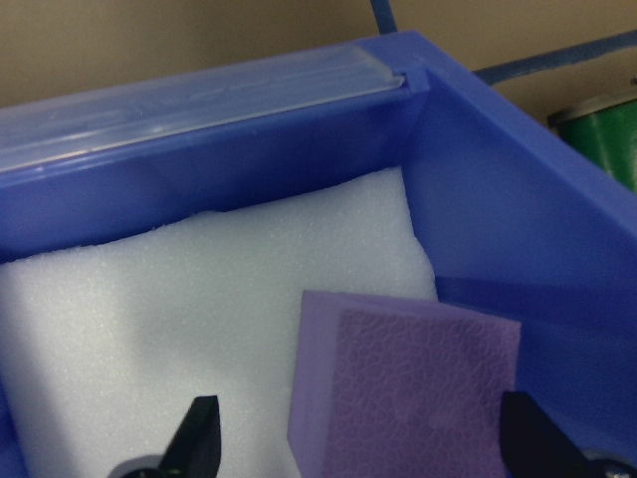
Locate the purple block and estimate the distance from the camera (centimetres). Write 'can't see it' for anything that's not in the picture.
(418, 388), 13.8 cm
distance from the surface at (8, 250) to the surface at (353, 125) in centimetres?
Approximately 13.4 cm.
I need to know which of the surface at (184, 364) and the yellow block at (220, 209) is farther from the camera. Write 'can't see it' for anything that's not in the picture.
can't see it
